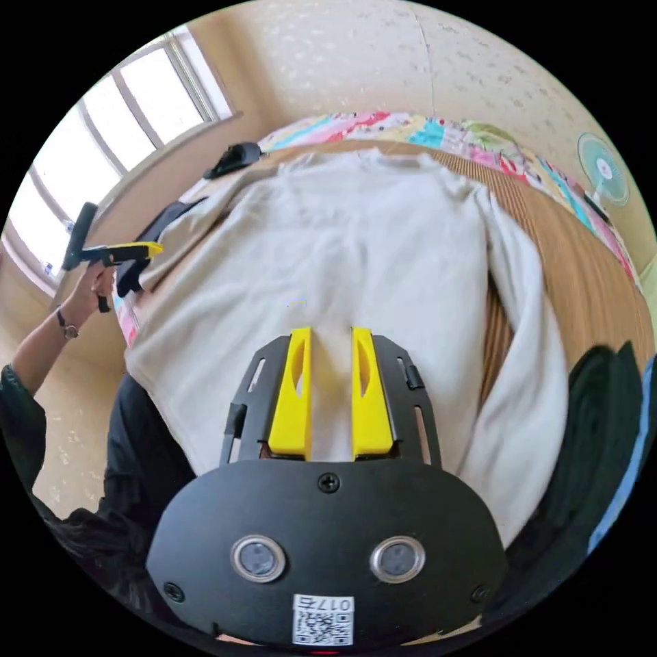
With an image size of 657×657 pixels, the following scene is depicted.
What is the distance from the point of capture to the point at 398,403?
0.073 m

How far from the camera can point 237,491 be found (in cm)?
3.9

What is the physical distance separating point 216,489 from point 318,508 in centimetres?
3.0

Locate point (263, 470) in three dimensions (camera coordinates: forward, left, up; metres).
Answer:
(0.046, 0.019, -0.039)

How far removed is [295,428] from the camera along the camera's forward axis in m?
0.065

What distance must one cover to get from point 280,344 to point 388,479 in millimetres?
80

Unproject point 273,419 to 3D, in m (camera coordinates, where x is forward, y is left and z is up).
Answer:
(0.067, 0.021, -0.032)

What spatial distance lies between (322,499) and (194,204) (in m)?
0.677

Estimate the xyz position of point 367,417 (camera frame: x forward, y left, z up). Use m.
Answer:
(0.069, -0.015, -0.031)

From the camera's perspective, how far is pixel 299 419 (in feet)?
0.223

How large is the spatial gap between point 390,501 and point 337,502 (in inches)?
0.56

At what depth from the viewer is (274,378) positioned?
3.29 inches

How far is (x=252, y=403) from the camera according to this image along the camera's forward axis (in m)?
0.073

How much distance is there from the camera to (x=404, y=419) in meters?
0.067

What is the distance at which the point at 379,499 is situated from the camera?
3.9cm

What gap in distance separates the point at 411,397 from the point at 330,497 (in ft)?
0.169

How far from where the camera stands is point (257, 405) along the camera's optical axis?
0.072m
